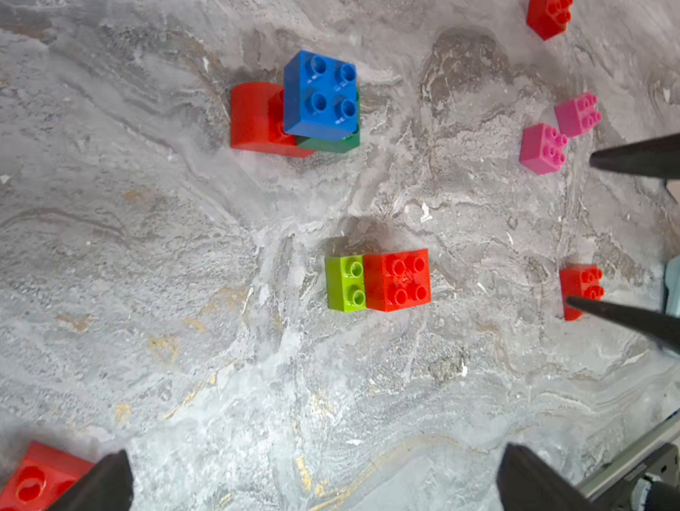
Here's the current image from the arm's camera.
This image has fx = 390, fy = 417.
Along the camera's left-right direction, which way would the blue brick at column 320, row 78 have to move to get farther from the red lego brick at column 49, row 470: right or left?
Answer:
right
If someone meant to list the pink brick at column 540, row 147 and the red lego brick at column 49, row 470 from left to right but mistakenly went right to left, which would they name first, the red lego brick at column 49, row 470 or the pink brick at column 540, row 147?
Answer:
the pink brick
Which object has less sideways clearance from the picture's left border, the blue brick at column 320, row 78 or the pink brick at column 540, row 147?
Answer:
the blue brick
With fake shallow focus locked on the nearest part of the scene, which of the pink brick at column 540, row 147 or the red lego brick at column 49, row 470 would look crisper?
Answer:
the red lego brick
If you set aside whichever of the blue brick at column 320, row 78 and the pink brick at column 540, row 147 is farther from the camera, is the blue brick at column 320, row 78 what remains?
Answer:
yes
